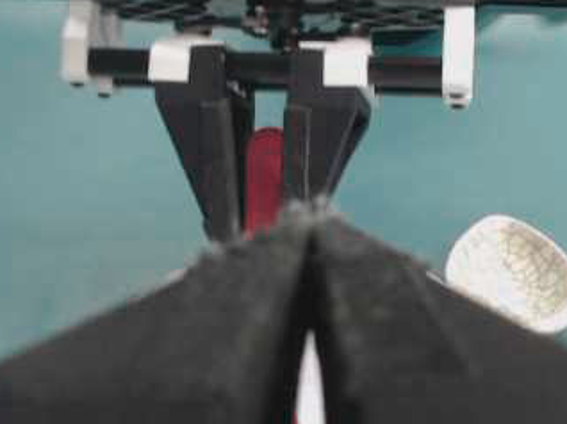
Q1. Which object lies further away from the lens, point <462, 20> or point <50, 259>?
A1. point <50, 259>

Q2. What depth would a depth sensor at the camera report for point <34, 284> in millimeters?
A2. 546

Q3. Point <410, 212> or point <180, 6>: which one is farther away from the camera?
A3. point <410, 212>

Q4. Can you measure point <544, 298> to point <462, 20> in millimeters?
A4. 208

